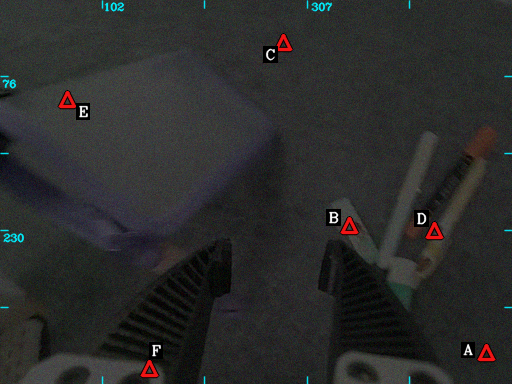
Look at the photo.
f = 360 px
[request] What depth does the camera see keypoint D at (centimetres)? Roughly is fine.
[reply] The camera is separated from keypoint D by 33 centimetres.
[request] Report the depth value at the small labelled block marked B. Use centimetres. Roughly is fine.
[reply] From the lens, the small labelled block marked B is about 32 centimetres away.
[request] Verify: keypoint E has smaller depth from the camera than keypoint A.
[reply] yes
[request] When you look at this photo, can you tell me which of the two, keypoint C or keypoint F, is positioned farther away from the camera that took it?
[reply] Of keypoint C and keypoint F, the more distant from the viewpoint is keypoint C.
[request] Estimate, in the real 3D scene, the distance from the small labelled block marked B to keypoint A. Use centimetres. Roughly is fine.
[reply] A straight line from the small labelled block marked B to keypoint A would be 15 centimetres long.
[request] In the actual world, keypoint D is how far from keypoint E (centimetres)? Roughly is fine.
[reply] The Euclidean distance from keypoint D to keypoint E measures 31 centimetres.
